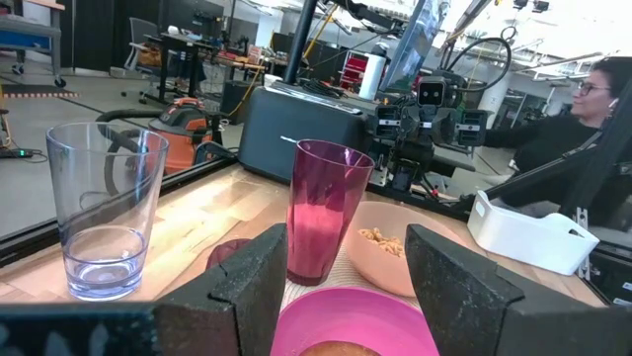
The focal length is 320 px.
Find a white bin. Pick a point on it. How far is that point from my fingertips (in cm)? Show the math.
Where the fingertips would meet: at (348, 237), depth ≈ 11.0 cm
White bin: at (527, 238), depth ≈ 58.7 cm
Ahead = object depth - fingertip depth = 58.7 - 11.0 = 47.7 cm
Right of the fingertips ≈ 37.6 cm
Down from the fingertips ≈ 8.7 cm
Distance = √(ahead² + right² + down²) = √(47.7² + 37.6² + 8.7²) = 61.4 cm
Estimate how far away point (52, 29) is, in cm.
361.1
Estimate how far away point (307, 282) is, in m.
0.378
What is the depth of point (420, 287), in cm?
9.4
